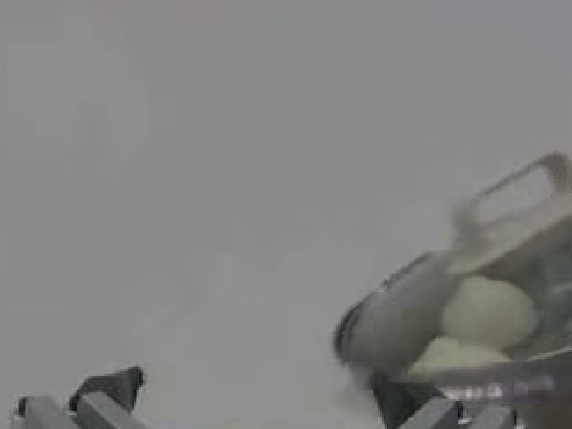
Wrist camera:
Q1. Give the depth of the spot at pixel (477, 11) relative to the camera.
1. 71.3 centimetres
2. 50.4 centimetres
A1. 2

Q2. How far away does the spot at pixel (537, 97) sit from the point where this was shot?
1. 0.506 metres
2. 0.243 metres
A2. 1

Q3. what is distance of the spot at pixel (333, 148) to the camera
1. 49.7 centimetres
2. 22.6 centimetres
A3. 1

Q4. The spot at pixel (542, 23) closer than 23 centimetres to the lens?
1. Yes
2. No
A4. 2

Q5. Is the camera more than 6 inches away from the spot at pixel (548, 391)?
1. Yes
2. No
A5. 1

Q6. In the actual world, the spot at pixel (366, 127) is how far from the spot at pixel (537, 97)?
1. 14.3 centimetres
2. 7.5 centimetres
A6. 1

